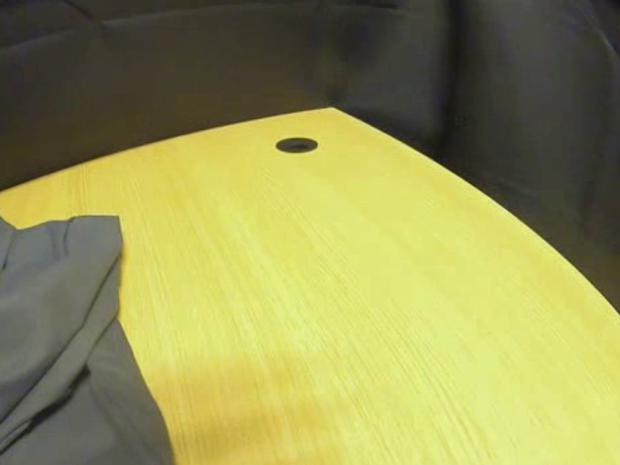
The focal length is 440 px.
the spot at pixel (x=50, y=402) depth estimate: 0.19 metres
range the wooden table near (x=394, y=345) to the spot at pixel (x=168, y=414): 0.15 metres
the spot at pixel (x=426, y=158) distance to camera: 0.51 metres
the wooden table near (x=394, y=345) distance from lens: 0.27 metres
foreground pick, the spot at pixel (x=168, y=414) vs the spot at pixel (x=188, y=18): the spot at pixel (x=168, y=414)
